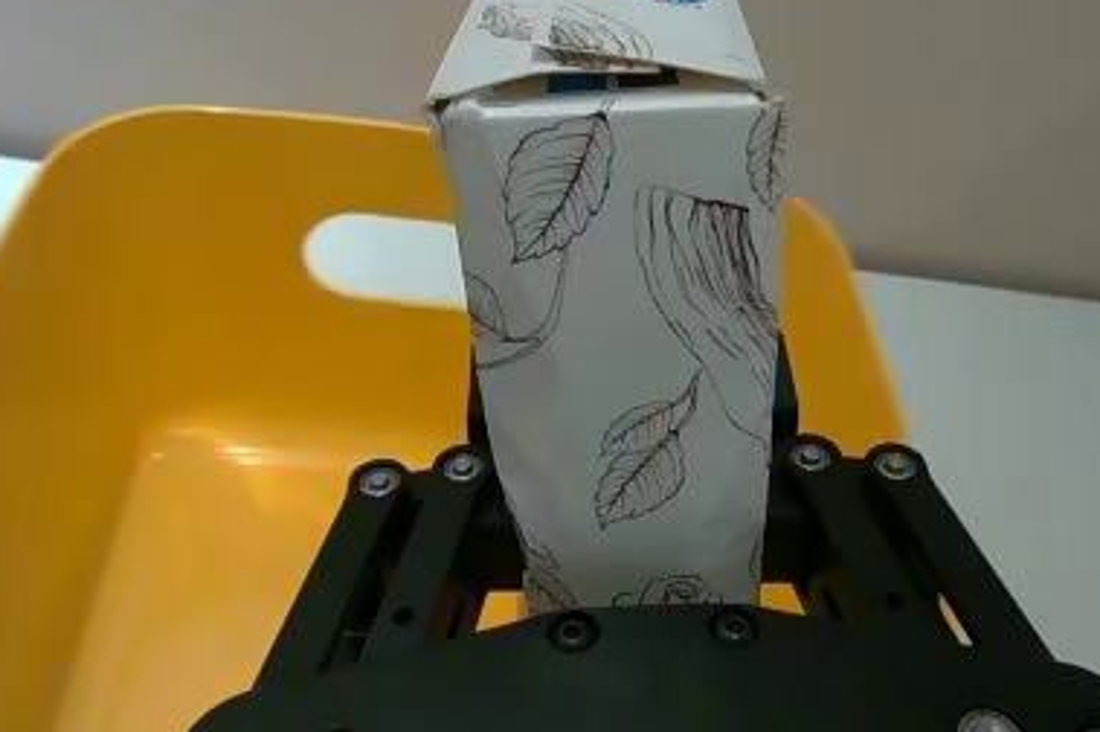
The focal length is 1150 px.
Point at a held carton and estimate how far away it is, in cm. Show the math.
Location: (619, 213)
Endpoints: (469, 301), (775, 245)
Size in the image = √((775 - 469)² + (301 - 245)²) = 311 px
True size ≈ 3.3 cm
Distance = focal length · true size / size in the image = 1150 · 3.3 / 311 = 12.2 cm
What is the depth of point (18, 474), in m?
0.259
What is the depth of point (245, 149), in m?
0.293
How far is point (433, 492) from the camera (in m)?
0.151
